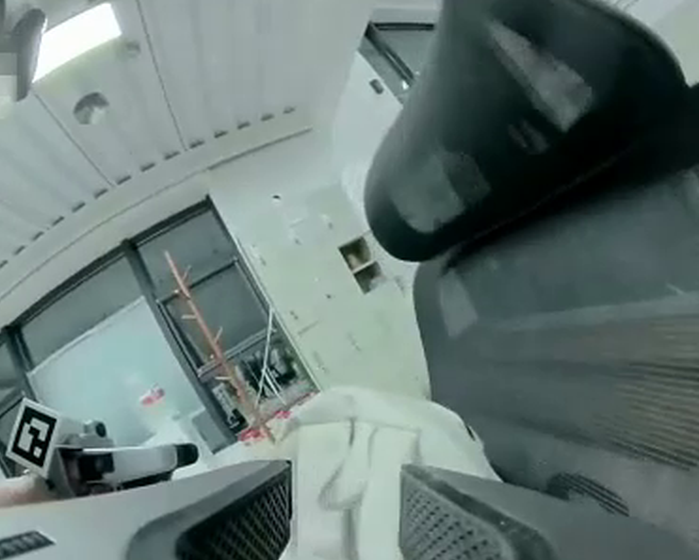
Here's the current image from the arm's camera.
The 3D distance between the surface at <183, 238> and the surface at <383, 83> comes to 3.04 metres.
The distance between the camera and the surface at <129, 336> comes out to 2.28 metres.
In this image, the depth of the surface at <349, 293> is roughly 2.13 metres.
